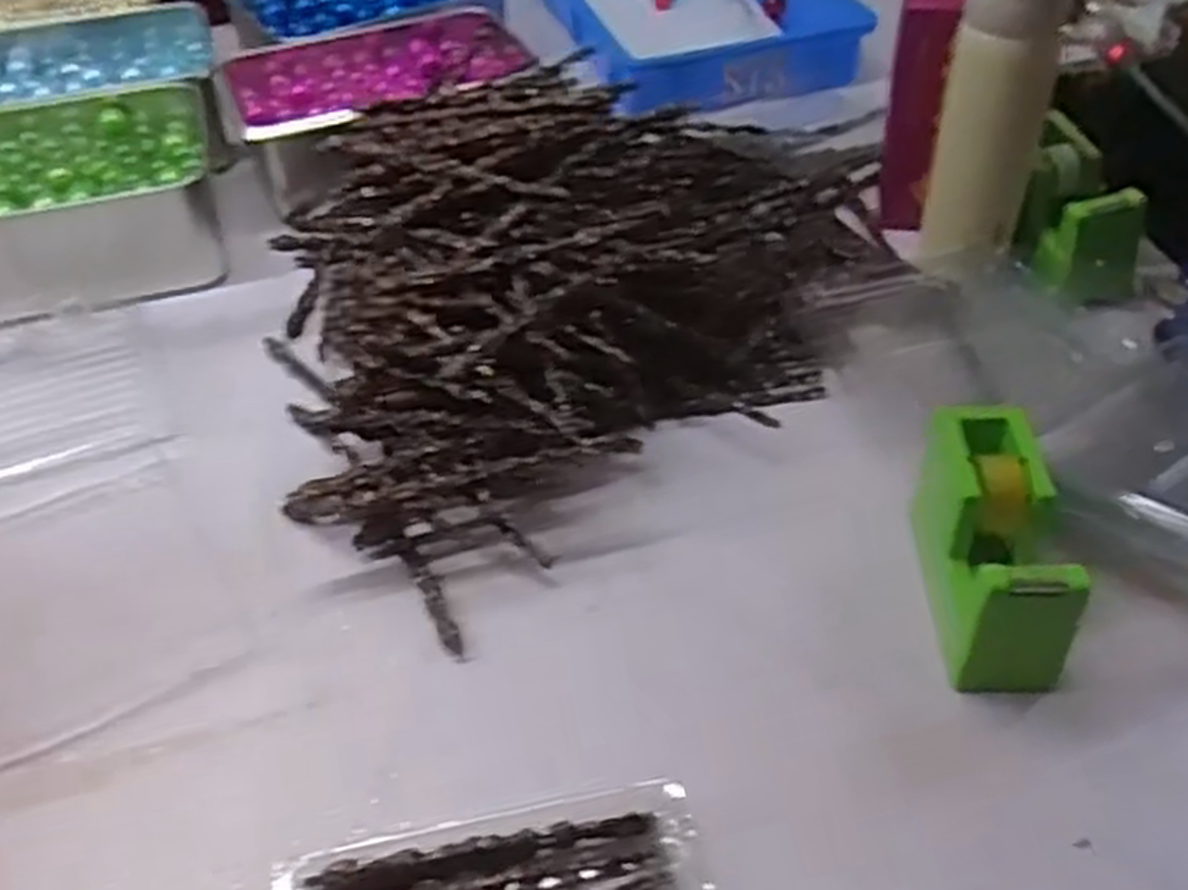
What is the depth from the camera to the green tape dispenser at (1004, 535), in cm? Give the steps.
Edge pixels: (964, 404), (1037, 694)
Physical span parallel to the image plane ≈ 15.1 cm
Span in pixels = √((1037 - 964)² + (694 - 404)²) = 299 px
Focal length ≈ 1100 px
Depth = focal length × physical span / span in pixels = 1100 × 15.1 / 299 = 55.6 cm
